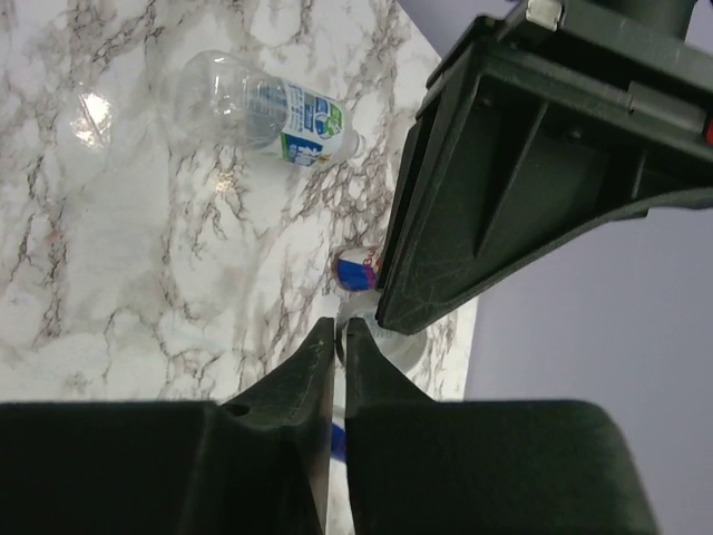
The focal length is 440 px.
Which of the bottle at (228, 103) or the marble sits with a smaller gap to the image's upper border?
the bottle

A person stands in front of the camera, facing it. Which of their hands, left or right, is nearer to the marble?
right

